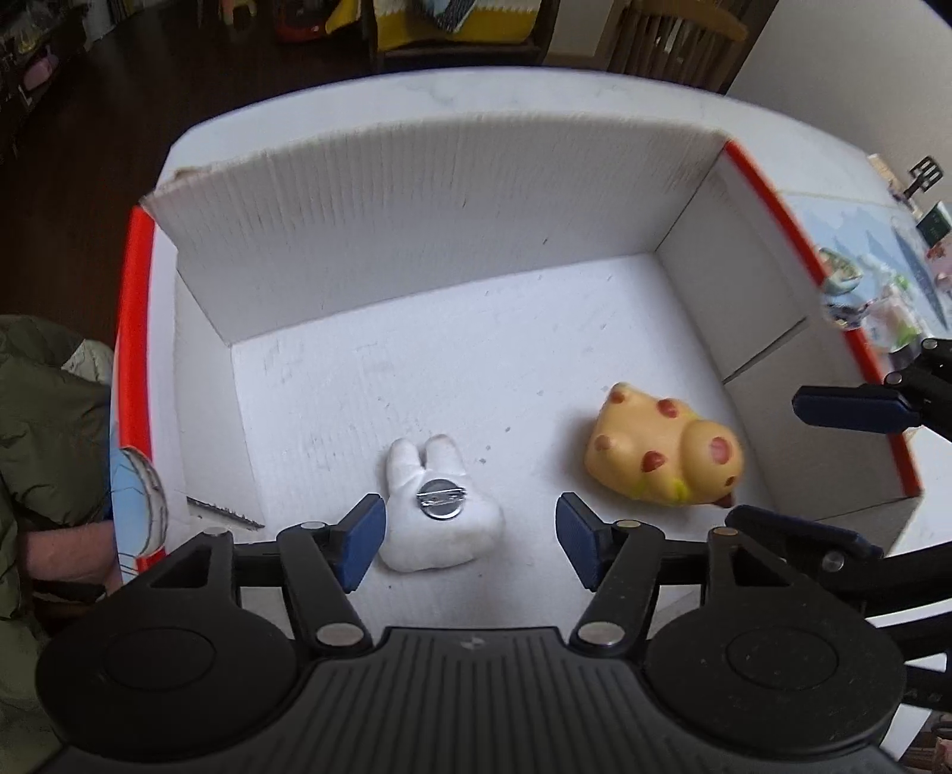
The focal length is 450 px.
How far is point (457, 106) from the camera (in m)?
0.317
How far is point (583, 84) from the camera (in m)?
0.364
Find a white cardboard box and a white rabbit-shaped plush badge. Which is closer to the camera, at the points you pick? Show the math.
White cardboard box: at (451, 237), depth ≈ 20.6 cm
White rabbit-shaped plush badge: at (437, 513), depth ≈ 17.0 cm
Depths: 17.0 < 20.6
Closer: white rabbit-shaped plush badge
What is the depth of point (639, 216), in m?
0.233
